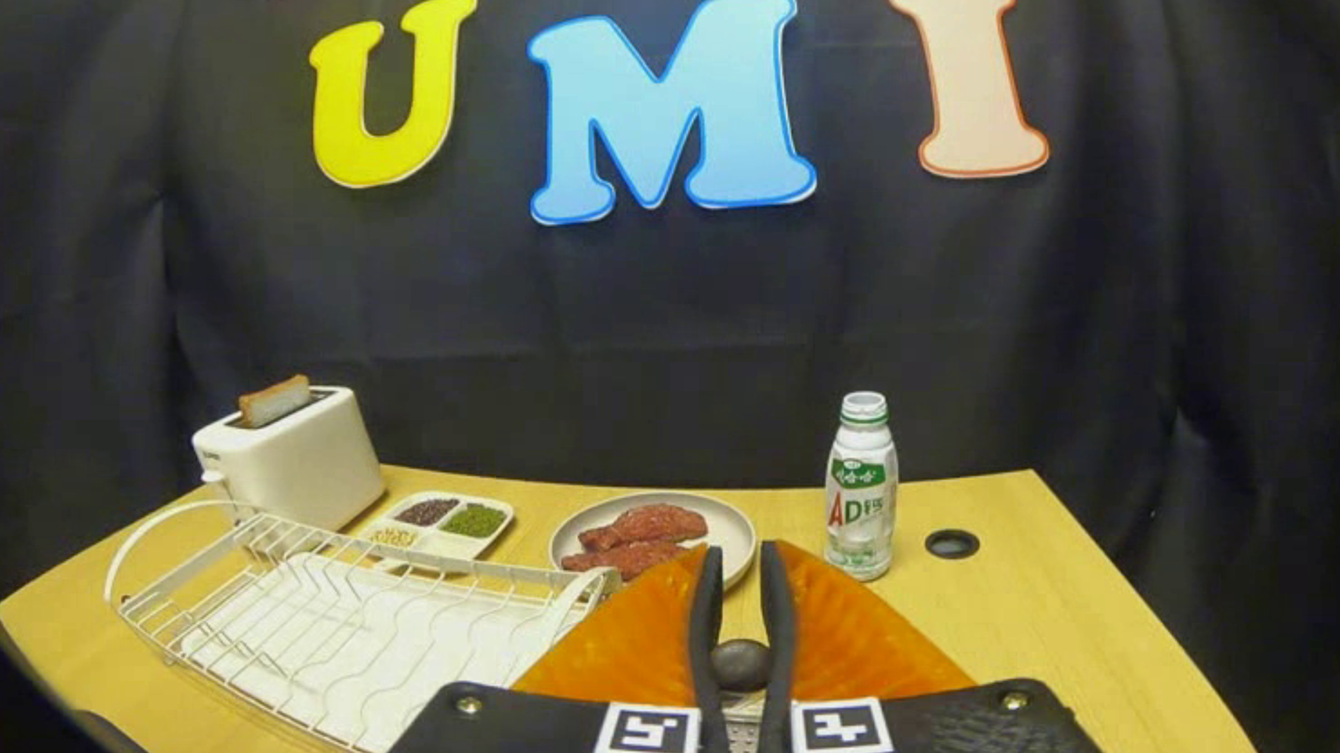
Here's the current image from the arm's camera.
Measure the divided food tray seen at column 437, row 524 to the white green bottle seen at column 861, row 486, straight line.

~45.7 centimeters

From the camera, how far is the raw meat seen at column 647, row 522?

~56.4 centimeters

